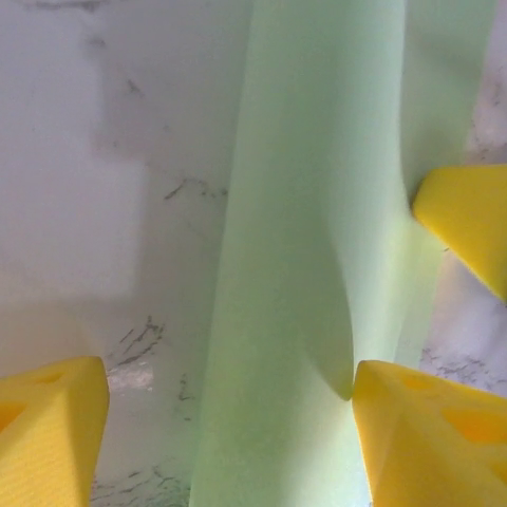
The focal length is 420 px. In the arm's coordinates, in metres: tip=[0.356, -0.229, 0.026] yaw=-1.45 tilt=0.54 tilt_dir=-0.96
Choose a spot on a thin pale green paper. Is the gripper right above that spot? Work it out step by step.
Thin pale green paper: pixel (327, 271)
Where the gripper would land: (205, 353)
Gap right in the picture: about 0.033 m
Gap up in the picture: about 0.019 m
Picture right, in the arm's axes = (cos(yaw), sin(yaw)) = (cos(-1.45), sin(-1.45)) = (0.121, -0.993)
Picture up, in the arm's axes = (-sin(yaw), cos(yaw)) = (0.993, 0.121)
Move = gap right * picture right + gap up * picture up = 0.033 * (0.121, -0.993) + 0.019 * (0.993, 0.121) = (0.023, -0.030) m
Target = tip + move = (0.356, -0.229) + (0.023, -0.030) = (0.379, -0.259) m
Length of the move = sqrt(0.023^2 + (-0.030)^2) = 0.038 m
Lined up (within 0.02 m)? 0.038 >= 0.02, so no
